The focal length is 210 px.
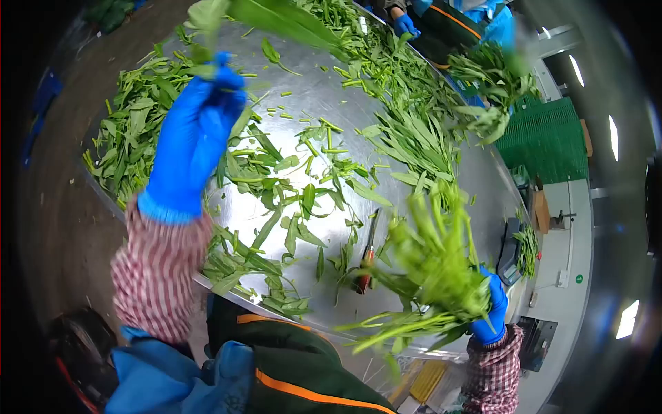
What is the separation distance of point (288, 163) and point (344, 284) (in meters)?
0.325

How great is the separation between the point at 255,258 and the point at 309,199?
17.9 cm

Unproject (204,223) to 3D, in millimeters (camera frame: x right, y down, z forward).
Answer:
(-155, 21, 208)

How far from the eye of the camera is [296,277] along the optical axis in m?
0.466

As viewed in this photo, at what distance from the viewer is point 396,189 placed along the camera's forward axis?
61.3 centimetres

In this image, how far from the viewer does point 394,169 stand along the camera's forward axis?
61.8 cm

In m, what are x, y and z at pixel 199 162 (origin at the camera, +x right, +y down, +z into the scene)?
(-0.127, -0.039, 0.159)

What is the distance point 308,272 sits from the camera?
0.476m

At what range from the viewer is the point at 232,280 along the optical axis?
0.380 m

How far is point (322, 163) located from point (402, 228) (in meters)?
0.340

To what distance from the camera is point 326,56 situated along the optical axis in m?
0.548

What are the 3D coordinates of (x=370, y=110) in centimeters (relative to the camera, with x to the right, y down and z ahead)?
(9.6, -29.1, 60.1)

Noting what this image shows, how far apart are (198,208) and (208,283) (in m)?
0.277

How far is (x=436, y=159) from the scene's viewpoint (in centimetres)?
63.6

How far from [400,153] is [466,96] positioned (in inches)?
109.74

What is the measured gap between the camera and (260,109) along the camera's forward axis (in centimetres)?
46.0

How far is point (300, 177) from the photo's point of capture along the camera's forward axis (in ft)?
1.603
